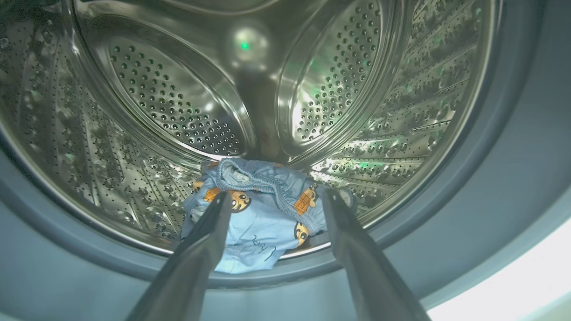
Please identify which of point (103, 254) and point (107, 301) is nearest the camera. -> Looks like point (107, 301).
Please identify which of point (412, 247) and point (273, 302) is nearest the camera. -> Looks like point (412, 247).
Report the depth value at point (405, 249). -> 0.165 m.
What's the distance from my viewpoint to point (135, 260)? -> Point (135, 260) sits about 0.189 m away.
